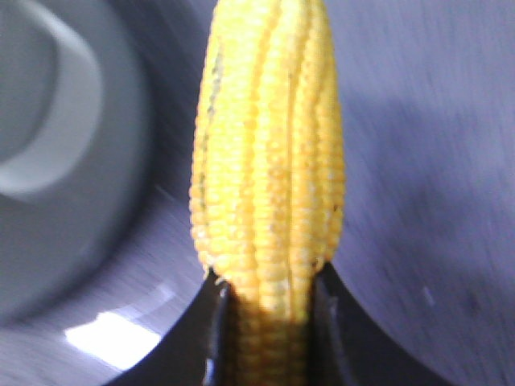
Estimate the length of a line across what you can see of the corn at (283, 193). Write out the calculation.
Real span ≈ 4.2 cm
Edges: (190, 193), (344, 193)
Span in pixels = 344 − 190 = 154 px
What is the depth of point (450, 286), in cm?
22.8
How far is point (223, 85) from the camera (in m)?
0.100
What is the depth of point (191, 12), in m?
0.318
